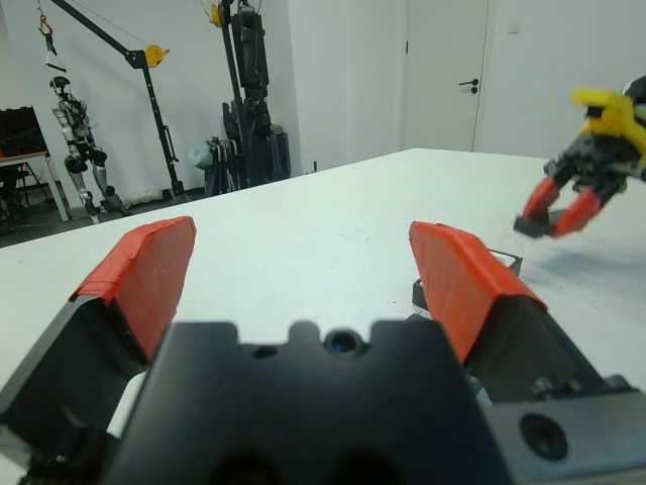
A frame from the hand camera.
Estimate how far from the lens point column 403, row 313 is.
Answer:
Around 11in.
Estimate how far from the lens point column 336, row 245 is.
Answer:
Around 16in.
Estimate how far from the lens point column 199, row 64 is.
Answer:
Around 110in.
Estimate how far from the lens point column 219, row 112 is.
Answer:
Around 118in.
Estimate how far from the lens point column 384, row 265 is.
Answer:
Around 14in.
